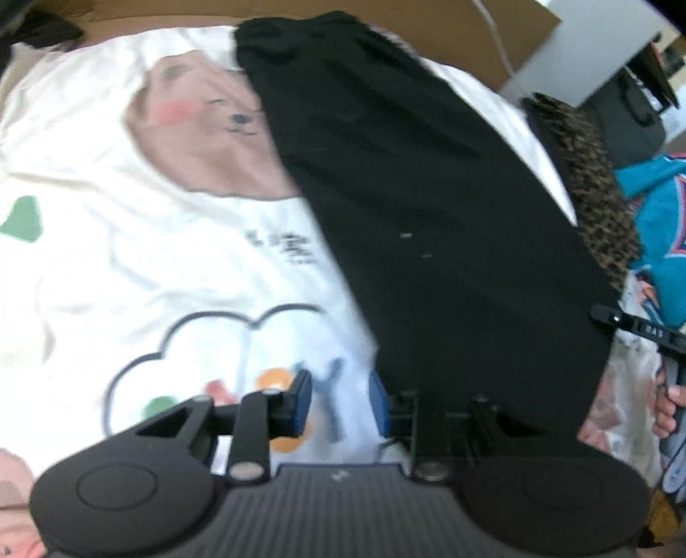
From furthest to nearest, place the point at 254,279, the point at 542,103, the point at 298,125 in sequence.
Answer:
the point at 542,103 → the point at 298,125 → the point at 254,279

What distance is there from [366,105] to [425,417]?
0.896ft

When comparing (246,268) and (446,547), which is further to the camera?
(246,268)

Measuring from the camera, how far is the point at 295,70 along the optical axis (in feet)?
0.79

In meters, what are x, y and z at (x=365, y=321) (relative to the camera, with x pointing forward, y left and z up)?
(0.194, -0.015, -0.013)

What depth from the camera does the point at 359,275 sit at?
0.20 m

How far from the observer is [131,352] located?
0.14 metres

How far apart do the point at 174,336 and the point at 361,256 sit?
12.5 cm

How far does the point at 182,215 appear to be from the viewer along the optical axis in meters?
0.18

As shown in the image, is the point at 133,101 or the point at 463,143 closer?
the point at 133,101

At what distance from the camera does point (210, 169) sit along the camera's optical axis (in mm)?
196

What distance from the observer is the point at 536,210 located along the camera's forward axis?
0.29m

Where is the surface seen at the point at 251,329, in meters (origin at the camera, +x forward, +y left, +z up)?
(0.173, 0.050, -0.016)

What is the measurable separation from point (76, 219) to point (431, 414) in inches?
9.16

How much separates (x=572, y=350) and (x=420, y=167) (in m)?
0.23

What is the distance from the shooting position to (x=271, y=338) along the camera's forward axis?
175 millimetres

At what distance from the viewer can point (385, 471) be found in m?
0.06

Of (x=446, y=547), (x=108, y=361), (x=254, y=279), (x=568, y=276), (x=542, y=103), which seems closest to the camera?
(x=446, y=547)

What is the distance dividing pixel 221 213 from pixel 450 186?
190 millimetres

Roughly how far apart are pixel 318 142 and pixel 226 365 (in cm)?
17.5

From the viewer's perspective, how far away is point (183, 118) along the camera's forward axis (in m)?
0.20

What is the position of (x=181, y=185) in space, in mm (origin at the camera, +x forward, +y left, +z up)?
(186, 108, 78)

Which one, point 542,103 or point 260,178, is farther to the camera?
point 542,103
